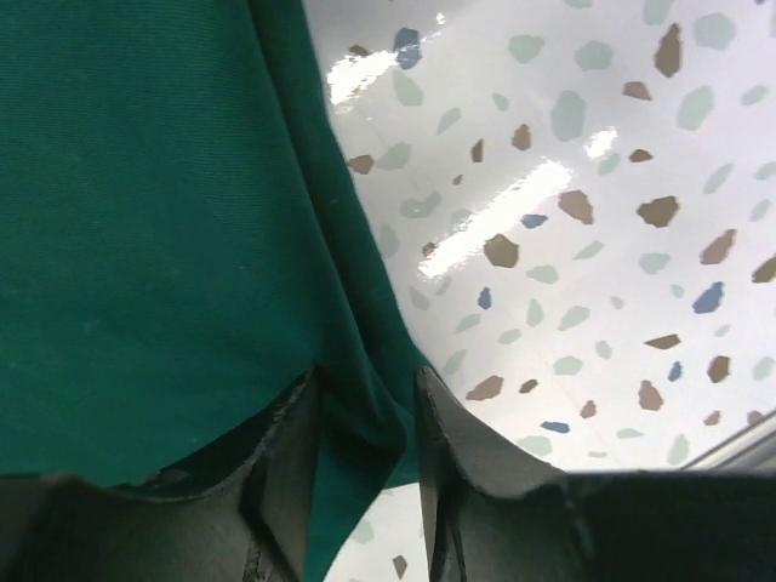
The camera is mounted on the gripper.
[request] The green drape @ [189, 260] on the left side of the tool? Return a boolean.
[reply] true
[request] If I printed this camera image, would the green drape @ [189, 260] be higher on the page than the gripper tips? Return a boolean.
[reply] true
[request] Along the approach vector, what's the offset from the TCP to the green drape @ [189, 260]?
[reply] 1.2 inches
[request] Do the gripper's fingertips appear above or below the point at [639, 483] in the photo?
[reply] above
